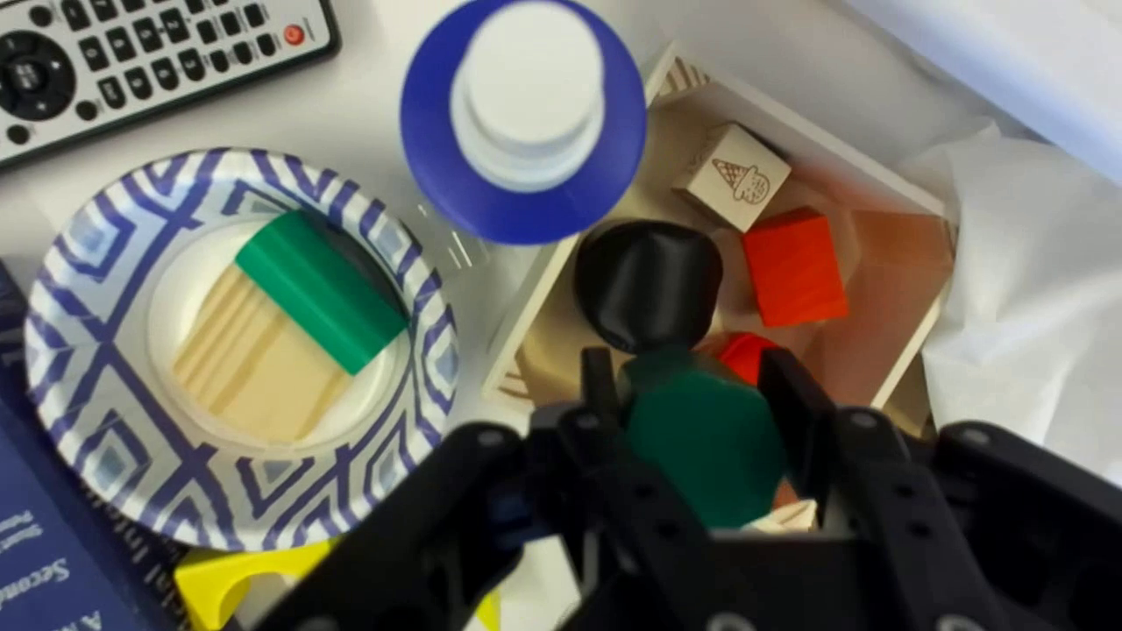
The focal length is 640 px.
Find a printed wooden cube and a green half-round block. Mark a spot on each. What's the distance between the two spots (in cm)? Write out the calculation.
Printed wooden cube: pixel (738, 178), depth ≈ 24.8 cm
Green half-round block: pixel (319, 294), depth ≈ 23.9 cm
Difference across the image ≈ 16.5 cm
Depth difference = 24.8 − 23.9 = 0.9 cm
Total distance = √(difference across the image² + depth difference²) = √(16.5² + 0.9²) = 16.5 cm
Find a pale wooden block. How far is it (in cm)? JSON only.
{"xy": [264, 359], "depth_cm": 26.5}
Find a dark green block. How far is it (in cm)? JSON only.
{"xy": [706, 438], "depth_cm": 14.5}
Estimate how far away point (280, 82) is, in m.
0.254
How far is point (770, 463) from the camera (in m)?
0.146
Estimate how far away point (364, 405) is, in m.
0.275
